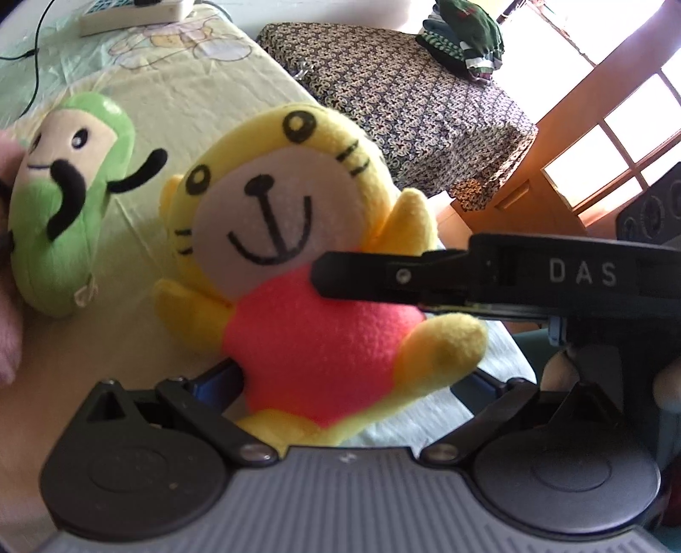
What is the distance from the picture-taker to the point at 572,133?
85.7 cm

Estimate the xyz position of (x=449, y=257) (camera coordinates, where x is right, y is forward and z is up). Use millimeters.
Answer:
(29, 92, 8)

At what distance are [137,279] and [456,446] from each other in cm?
18.2

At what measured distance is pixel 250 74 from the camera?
0.252m

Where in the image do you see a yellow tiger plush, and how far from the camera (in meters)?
(307, 306), 0.117 meters

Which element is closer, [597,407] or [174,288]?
[597,407]

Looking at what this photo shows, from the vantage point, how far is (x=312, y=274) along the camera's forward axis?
11.7 cm

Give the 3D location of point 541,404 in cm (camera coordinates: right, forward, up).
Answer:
(6.0, 8.2, -3.9)

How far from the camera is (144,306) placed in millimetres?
154

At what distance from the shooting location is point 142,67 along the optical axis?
0.686 feet

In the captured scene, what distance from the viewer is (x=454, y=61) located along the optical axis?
688mm

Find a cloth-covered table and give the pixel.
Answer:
(404, 107)

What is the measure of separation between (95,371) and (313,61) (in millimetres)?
605

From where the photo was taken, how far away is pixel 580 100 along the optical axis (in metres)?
0.763

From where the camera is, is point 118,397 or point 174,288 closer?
point 118,397

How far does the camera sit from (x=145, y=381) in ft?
0.460

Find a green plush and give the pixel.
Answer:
(63, 212)

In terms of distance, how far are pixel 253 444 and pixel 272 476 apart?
13mm

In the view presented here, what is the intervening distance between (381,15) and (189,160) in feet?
2.953

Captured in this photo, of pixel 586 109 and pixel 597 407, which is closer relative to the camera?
pixel 597 407
